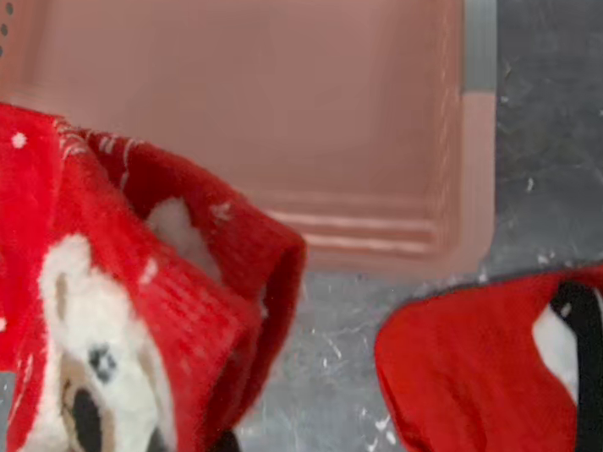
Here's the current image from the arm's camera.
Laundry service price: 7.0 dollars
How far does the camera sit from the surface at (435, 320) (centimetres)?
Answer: 28.4 centimeters
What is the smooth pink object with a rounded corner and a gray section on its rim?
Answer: A plastic bin or basket
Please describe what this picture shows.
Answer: The picture shows a red fabric item with a white animal face on it, next to a pink plastic container and another red fabric item with white and black areas, all on a worn gray surface.
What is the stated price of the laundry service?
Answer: The stated price of the laundry service is 7.0 dollars.
